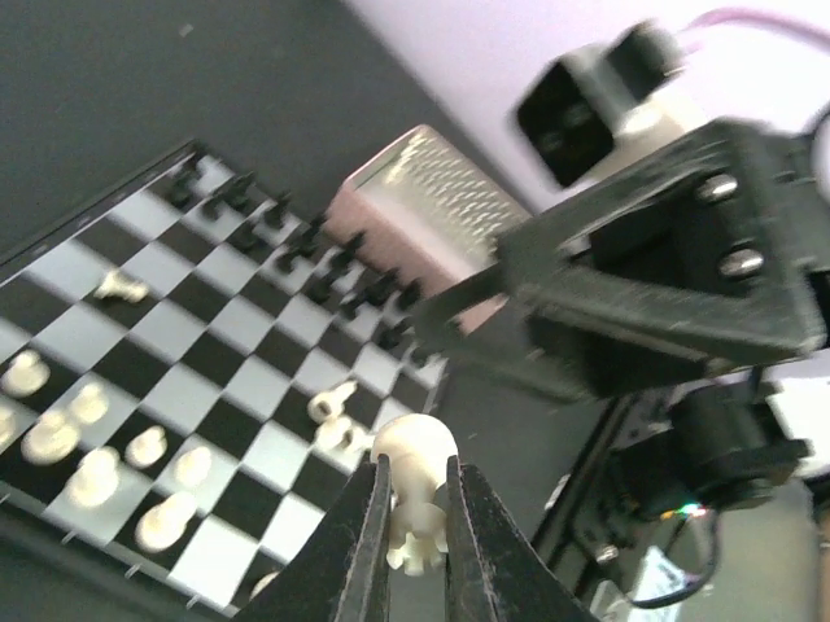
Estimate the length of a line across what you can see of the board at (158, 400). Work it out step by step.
Real size ≈ 20.1 cm
Edges: (47, 521), (279, 270)
Apparent size = √((279 - 47)² + (521 - 270)²) = 342 px
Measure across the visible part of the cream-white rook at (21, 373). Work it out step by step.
Real size ≈ 1.7 cm
Edges: (11, 363), (38, 389)
Apparent size = √((38 - 11)² + (389 - 363)²) = 37 px
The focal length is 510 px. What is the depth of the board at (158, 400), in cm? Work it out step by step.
Depth = focal length × real size / apparent size = 510 × 20.1 / 342 = 30.0 cm
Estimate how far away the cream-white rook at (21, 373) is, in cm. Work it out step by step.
Depth = focal length × real size / apparent size = 510 × 1.7 / 37 = 23.4 cm
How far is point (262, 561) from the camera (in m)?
0.26
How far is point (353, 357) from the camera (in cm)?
36.6
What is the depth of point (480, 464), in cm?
39.7
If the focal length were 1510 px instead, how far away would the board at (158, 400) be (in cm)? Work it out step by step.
Depth = focal length × real size / apparent size = 1510 × 20.1 / 342 = 88.7 cm
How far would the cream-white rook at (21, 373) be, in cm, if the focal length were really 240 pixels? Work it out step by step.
Depth = focal length × real size / apparent size = 240 × 1.7 / 37 = 11.0 cm
